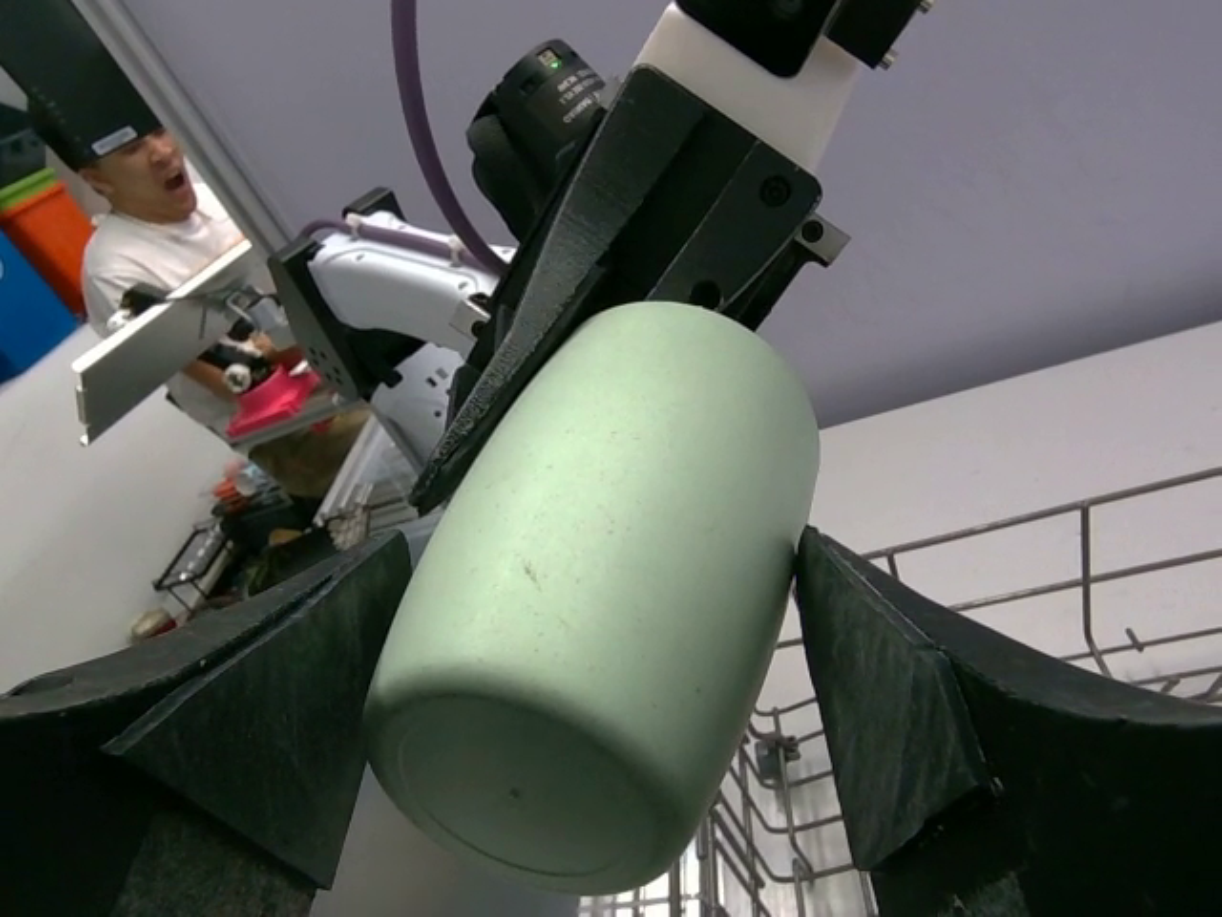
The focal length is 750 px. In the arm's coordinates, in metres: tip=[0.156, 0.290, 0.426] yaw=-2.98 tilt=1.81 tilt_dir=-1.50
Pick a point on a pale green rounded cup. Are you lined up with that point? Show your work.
Pale green rounded cup: at (579, 650)
Going straight down, the gripper lands: below the picture
Offset right in the picture ≈ 0.009 m
Offset up in the picture ≈ -0.045 m (measured parallel to the ground, though from here the point appears above the landing spot)
Picture right, in the arm's axes = (cos(yaw), sin(yaw)) = (cos(-2.98), sin(-2.98)) = (-0.987, -0.161)
Picture up, in the arm's axes = (-sin(yaw), cos(yaw)) = (0.161, -0.987)
Move = offset right × picture right + offset up × picture up = 0.009 × (-0.987, -0.161) + (-0.045) × (0.161, -0.987) = (-0.016, 0.043) m
Target = tip + move = (0.156, 0.290) + (-0.016, 0.043) = (0.140, 0.333) m
Distance to move = √((-0.016)² + 0.043²) = 0.046 m
Lined up (within 0.02 m)? 0.046 ≥ 0.02, so no
